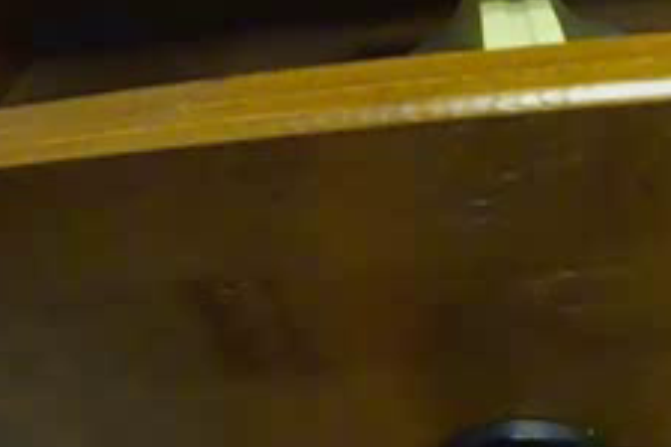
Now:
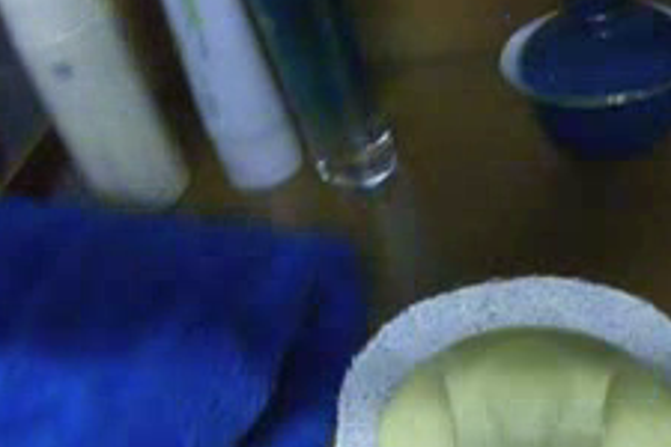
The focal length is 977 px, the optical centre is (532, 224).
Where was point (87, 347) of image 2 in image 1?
out of view
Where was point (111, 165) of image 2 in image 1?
out of view
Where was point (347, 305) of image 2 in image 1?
out of view
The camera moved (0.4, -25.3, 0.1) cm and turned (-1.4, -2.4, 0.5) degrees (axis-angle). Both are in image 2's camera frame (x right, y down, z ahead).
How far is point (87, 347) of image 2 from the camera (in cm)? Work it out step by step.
Match in image 1: out of view, so can't triangulate
Depth ~ 24.8 cm
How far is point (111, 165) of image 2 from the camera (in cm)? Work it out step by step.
Match in image 1: out of view, so can't triangulate
Depth ~ 38.8 cm
